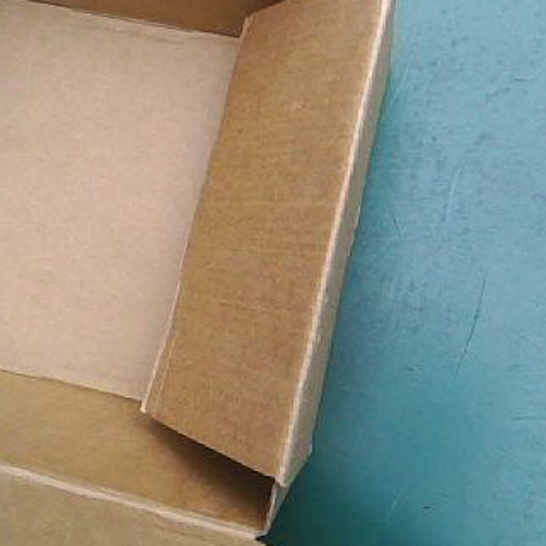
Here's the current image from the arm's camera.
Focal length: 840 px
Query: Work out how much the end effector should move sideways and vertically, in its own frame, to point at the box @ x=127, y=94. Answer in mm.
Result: Left by 79 millimeters, then down by 43 millimeters.
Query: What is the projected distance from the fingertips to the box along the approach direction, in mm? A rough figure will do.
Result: 296 millimeters.
